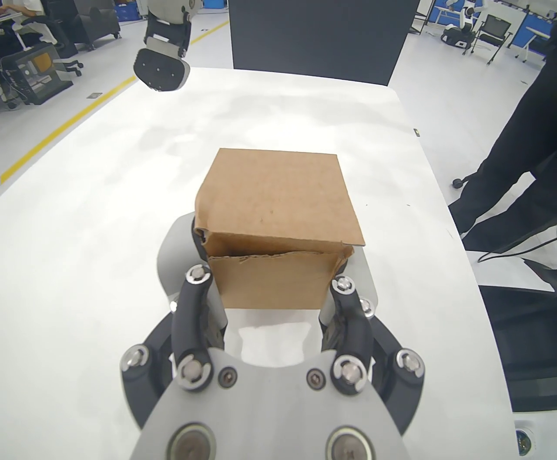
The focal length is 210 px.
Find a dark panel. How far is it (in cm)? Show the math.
Location: (313, 40)
Edges: (231, 43), (404, 43)
Span in pixels = 404 - 231 = 173 px
True span: about 73.6 cm
Depth = focal length * true span / span in pixels = 210 * 73.6 / 173 = 89.3 cm
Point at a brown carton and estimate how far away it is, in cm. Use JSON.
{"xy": [279, 205], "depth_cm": 10.6}
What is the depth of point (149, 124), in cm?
35.2
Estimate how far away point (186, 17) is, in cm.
20.0
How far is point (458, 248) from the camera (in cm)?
21.6
